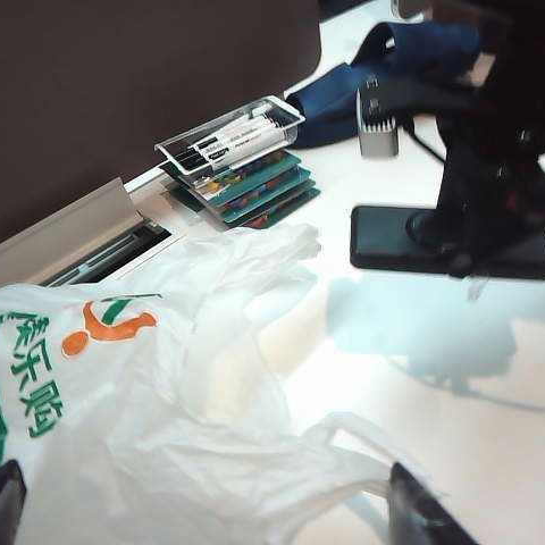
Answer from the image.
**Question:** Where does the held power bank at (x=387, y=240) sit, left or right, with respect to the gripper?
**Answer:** Right

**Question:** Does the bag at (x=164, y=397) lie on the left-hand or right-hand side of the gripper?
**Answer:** Left

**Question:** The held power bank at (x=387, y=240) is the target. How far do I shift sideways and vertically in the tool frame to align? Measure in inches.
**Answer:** 4.2 inches right, 3.3 inches down

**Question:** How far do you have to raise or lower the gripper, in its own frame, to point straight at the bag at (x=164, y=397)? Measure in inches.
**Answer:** 3.7 inches down

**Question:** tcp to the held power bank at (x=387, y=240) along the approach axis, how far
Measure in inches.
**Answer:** 11.1 inches

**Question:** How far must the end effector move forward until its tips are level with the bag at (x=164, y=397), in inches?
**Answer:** 4.9 inches

